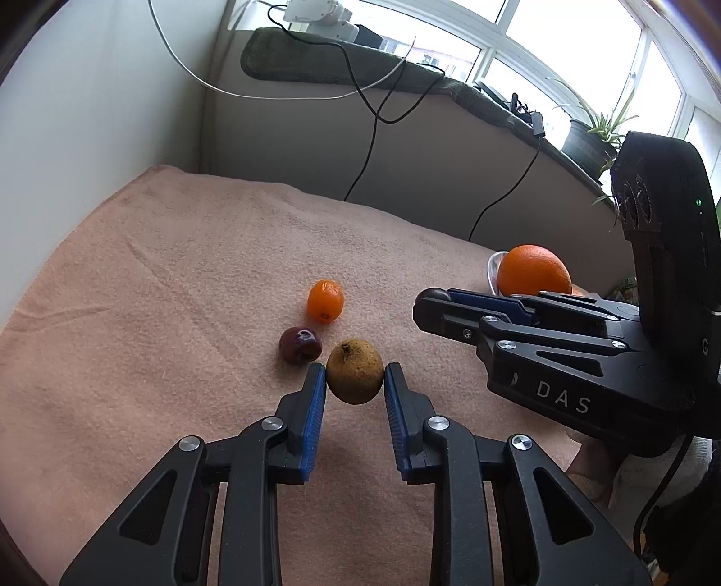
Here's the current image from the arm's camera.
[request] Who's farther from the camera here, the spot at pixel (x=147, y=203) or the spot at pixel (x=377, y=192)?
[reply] the spot at pixel (x=377, y=192)
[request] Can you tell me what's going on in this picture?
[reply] A black gripper holds a small round brown fruit above a pinkish cloth, with other small fruits nearby, a second gripper device at the right and a window behind.
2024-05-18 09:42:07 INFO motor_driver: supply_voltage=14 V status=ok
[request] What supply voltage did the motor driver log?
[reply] The motor driver logged a supply voltage of 14 V.
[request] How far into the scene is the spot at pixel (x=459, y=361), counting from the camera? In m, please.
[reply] 0.192 metres
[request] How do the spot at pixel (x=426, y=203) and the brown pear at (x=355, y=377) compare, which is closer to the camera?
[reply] the brown pear at (x=355, y=377)
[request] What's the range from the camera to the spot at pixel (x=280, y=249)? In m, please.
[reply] 0.211 metres
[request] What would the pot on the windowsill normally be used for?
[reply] Growing a plant.
